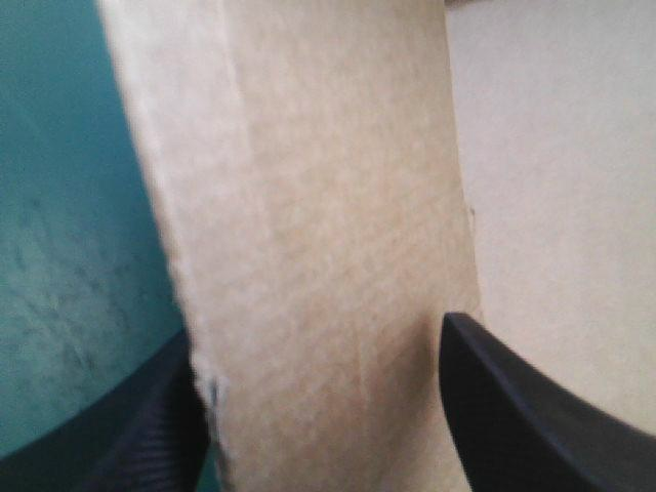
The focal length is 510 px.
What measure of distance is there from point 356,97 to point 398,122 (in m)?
0.022

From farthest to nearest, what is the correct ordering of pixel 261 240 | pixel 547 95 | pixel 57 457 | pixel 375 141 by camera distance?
pixel 547 95
pixel 375 141
pixel 261 240
pixel 57 457

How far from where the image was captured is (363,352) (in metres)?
0.116

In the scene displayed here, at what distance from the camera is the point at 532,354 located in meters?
0.201

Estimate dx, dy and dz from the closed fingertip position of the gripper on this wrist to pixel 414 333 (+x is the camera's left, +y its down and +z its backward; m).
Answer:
(-0.023, -0.001, -0.018)

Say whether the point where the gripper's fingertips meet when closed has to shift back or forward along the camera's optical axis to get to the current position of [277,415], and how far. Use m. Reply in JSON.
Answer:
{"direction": "back", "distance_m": 0.028}

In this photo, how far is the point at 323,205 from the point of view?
0.105m

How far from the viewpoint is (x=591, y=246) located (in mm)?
196

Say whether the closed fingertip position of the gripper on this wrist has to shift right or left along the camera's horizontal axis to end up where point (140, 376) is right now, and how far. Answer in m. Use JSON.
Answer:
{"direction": "left", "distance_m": 0.033}

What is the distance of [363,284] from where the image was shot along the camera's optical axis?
0.117m

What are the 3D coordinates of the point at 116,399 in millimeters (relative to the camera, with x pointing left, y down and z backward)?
(33, 29, -82)

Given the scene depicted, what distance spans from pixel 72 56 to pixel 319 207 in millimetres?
109

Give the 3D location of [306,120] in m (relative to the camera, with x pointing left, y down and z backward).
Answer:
(0.003, -0.020, -0.102)

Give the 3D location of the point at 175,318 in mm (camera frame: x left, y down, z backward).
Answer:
(52, 34, -179)

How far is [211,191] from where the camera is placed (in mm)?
81

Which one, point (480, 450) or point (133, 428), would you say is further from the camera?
point (480, 450)

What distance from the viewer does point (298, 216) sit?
98 mm

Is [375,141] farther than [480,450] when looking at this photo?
Yes

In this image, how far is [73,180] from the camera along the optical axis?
0.167 metres

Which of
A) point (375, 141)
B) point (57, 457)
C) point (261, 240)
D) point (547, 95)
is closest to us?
point (57, 457)

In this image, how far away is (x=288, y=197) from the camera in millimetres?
96

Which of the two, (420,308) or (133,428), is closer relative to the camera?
(133,428)

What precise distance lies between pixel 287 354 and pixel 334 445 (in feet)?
0.086

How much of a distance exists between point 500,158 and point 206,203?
0.443ft

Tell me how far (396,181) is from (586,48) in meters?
0.102

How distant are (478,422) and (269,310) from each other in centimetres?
4.5

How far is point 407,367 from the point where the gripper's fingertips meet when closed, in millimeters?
26
